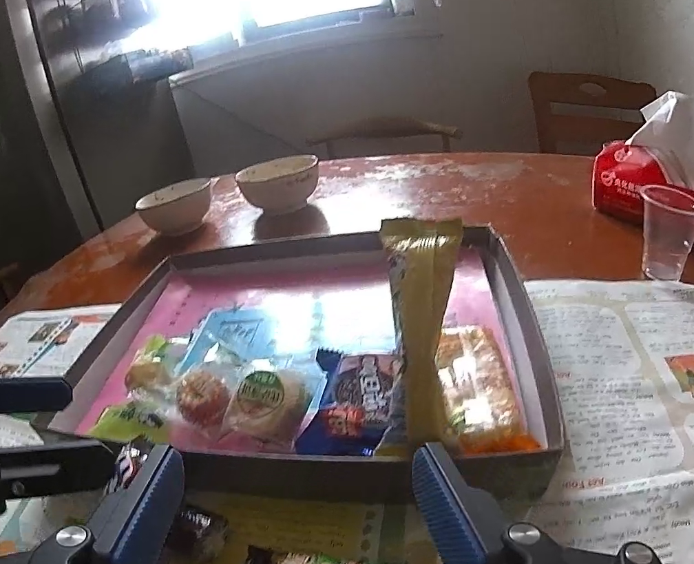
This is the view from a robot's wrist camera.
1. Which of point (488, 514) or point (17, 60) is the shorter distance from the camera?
Point (488, 514).
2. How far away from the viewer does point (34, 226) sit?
34.6 inches.
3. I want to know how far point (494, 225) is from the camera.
17.4 inches.
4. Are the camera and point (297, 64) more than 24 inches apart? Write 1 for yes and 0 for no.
1
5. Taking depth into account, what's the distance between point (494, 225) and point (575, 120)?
33.3 inches.
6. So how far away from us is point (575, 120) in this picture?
39.6 inches.
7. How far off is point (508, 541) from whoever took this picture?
2.7 inches.
